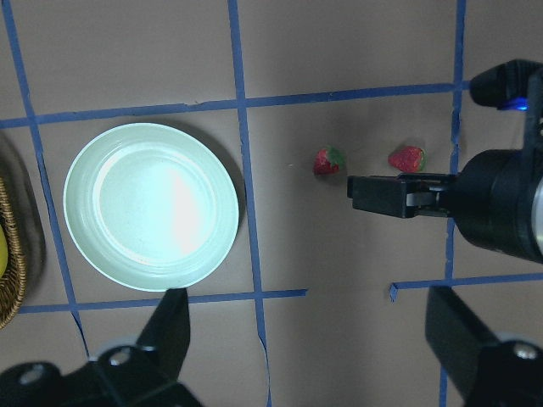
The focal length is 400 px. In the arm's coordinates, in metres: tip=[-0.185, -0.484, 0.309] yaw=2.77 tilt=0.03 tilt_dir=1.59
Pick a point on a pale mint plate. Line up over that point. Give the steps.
Pale mint plate: at (151, 211)
Where the gripper would land: (291, 173)
Offset right in the image ~ -0.164 m
Offset up in the image ~ -0.042 m
Image right, in the arm's axes = (cos(yaw), sin(yaw)) = (cos(2.77), sin(2.77)) = (-0.932, 0.363)
Image up, in the arm's axes = (-sin(yaw), cos(yaw)) = (-0.363, -0.932)
Move = offset right * image right + offset up * image up = -0.164 * (-0.932, 0.363) + (-0.042) * (-0.363, -0.932) = (0.168, -0.020) m
Goal = tip + move = (-0.185, -0.484) + (0.168, -0.020) = (-0.017, -0.504) m
Length of the move = sqrt(0.168**2 + (-0.020)**2) = 0.169 m
Lined up to begin with (within 0.02 m)? 0.169 >= 0.02, so no
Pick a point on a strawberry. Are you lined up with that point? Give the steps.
Strawberry: at (410, 158)
Where the gripper would land: (291, 173)
Offset right in the image ~ 0.127 m
Offset up in the image ~ 0.017 m
Image right, in the arm's axes = (cos(yaw), sin(yaw)) = (cos(2.77), sin(2.77)) = (-0.932, 0.363)
Image up, in the arm's axes = (-sin(yaw), cos(yaw)) = (-0.363, -0.932)
Move = offset right * image right + offset up * image up = 0.127 * (-0.932, 0.363) + 0.017 * (-0.363, -0.932) = (-0.125, 0.030) m
Goal = tip + move = (-0.185, -0.484) + (-0.125, 0.030) = (-0.310, -0.454) m
Length of the move = sqrt((-0.125)**2 + 0.030**2) = 0.129 m
Lined up (within 0.02 m)? 0.129 >= 0.02, so no
